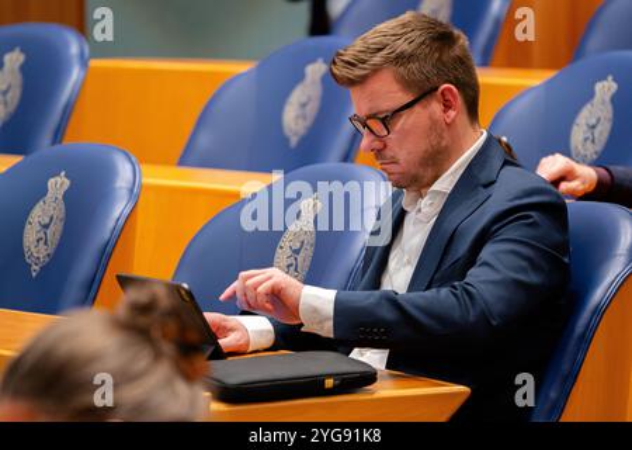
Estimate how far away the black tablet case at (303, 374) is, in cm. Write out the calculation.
Opposite edges: (208, 384), (376, 369)
Real size ≈ 20.8 cm
Size in pixels = √((376 − 208)² + (384 − 369)²) = 169 px
Focal length ≈ 2870 px
Depth = focal length × real size ÷ size in pixels = 2870 × 20.8 ÷ 169 = 353.2 cm
